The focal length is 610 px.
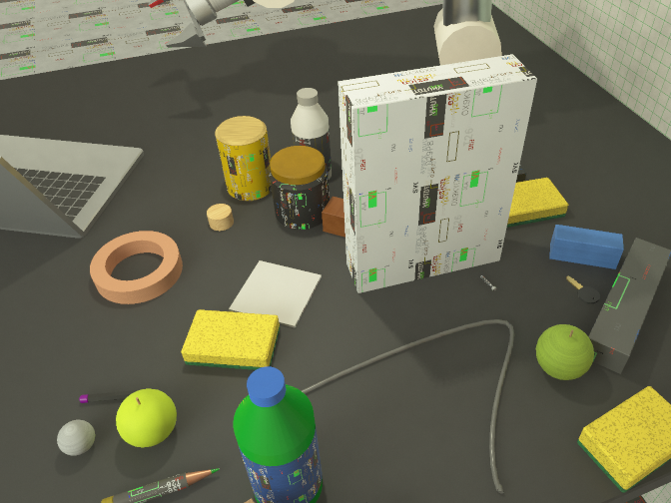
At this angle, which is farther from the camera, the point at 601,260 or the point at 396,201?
the point at 601,260

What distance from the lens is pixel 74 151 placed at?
1039 mm

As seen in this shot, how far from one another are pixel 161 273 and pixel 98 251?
0.10 metres

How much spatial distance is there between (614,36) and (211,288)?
84.8cm

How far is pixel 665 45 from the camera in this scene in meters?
0.97

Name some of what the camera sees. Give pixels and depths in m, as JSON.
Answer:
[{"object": "box", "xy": [430, 167], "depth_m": 0.682}, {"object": "block", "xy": [334, 217], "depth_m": 0.859}, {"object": "bottle", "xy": [279, 440], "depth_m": 0.504}]

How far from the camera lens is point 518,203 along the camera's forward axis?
2.878 feet

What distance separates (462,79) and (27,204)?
1.897 feet

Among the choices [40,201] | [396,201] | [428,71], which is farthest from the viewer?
[40,201]

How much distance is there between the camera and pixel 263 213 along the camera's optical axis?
3.032ft

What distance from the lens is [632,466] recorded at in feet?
1.91

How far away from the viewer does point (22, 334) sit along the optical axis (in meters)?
0.78

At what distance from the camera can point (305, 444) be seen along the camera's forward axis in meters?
0.52

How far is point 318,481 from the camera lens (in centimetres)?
59.0

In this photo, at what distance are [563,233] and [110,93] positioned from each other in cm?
88.1

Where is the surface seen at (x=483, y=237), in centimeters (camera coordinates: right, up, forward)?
(19.5, 1.9, 78.7)

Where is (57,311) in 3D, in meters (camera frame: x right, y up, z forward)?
(-0.356, -0.077, 0.803)
